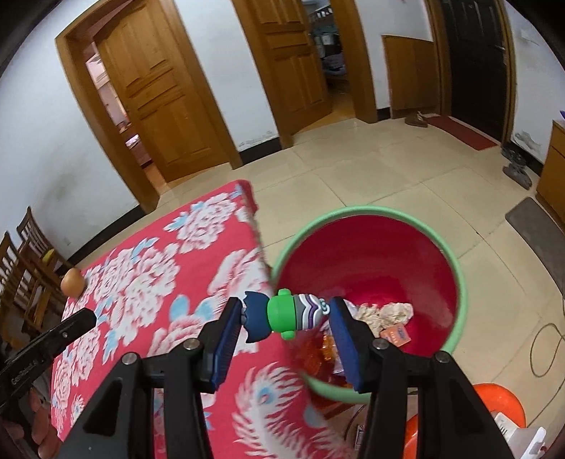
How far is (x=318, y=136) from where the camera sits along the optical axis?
180.3cm

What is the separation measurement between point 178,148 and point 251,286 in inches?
78.92

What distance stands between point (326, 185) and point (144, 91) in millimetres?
1754

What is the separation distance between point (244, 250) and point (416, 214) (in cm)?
95.2

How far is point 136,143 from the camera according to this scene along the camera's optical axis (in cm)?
246.8

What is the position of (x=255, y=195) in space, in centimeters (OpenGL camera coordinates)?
(-16.9, 21.7, -139.0)

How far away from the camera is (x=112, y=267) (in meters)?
0.358

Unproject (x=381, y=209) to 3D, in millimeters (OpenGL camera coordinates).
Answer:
(134, 29, -278)

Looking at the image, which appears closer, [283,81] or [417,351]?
[417,351]

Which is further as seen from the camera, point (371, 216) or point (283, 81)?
point (283, 81)

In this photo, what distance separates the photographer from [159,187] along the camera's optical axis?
208.0cm

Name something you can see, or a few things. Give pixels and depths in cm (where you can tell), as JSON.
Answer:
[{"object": "orange stool", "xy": [500, 403]}, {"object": "bin", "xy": [460, 284], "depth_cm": 17.0}]

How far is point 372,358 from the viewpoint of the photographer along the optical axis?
6.8 cm

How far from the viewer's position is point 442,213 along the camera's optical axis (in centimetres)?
88.2

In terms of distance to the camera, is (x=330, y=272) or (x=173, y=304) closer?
(x=173, y=304)

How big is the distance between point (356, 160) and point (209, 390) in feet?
4.988

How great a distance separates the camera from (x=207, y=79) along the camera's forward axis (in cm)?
124.3

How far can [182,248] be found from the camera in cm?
32.2
